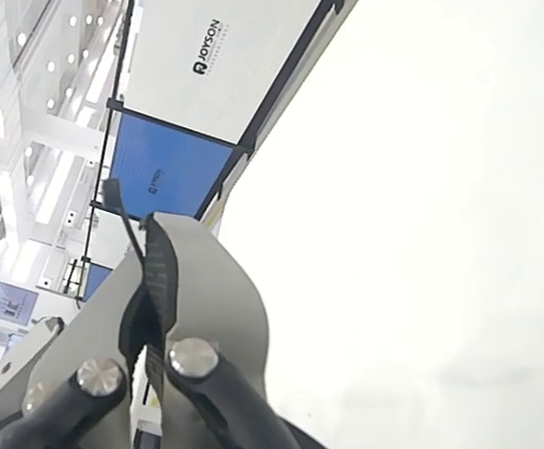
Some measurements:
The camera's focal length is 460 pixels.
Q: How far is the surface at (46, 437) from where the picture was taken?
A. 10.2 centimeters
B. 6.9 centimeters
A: B.
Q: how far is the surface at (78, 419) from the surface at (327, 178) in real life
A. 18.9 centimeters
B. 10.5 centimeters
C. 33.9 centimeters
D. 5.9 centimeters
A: C.
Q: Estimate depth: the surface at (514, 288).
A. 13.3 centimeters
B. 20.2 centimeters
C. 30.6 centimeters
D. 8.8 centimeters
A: B.
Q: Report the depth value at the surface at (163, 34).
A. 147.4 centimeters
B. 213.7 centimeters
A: B.
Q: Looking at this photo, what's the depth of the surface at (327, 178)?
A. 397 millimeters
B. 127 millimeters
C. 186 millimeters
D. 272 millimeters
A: A.
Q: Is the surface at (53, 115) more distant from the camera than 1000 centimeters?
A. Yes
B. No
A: B.
